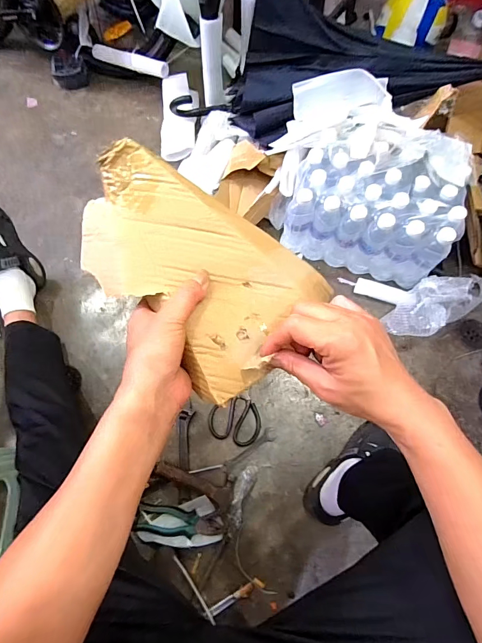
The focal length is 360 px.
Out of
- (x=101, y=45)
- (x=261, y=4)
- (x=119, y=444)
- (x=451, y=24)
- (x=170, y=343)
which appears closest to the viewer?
(x=119, y=444)

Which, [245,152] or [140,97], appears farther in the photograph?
[140,97]

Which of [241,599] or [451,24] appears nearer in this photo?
[241,599]

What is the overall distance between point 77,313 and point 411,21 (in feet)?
4.073

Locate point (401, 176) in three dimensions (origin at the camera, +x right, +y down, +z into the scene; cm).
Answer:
(35.3, -32.1, 82.7)

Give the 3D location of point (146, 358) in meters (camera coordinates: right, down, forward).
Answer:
(-0.084, 0.033, 0.314)

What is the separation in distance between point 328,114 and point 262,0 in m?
0.326

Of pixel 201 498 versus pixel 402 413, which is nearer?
pixel 402 413

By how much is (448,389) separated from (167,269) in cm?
79.3

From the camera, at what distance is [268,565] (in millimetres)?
744

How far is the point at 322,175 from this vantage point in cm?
83.3

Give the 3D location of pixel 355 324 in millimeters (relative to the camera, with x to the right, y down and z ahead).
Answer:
(93, 3, 300)

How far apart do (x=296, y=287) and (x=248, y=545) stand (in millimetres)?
635

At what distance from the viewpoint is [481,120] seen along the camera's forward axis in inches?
43.96

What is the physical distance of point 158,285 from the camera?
0.362 meters

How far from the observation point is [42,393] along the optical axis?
708 millimetres

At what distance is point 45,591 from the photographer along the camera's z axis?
0.252 meters

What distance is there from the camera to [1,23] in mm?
1096

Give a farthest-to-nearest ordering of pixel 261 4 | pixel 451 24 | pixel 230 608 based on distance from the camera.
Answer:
pixel 451 24 → pixel 261 4 → pixel 230 608

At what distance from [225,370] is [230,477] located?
1.752 feet

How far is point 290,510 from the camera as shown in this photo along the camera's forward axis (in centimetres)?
78.5

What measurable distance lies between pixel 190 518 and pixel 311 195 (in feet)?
2.435

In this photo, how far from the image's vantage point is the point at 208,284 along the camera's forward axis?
1.179ft
